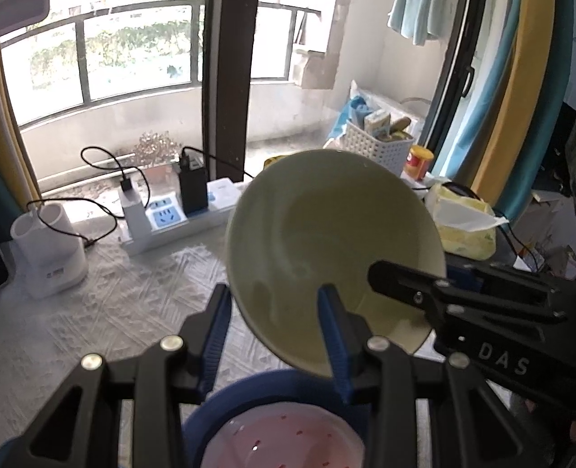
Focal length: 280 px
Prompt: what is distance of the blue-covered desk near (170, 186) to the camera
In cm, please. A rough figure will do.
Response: no blue-covered desk in view

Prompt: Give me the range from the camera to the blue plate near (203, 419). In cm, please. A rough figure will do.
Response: 15

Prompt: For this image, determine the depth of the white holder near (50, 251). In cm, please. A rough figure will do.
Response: 26

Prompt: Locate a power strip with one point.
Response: (180, 220)

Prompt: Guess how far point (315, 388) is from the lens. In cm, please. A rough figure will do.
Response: 18

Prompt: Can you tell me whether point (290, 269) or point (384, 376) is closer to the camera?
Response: point (384, 376)

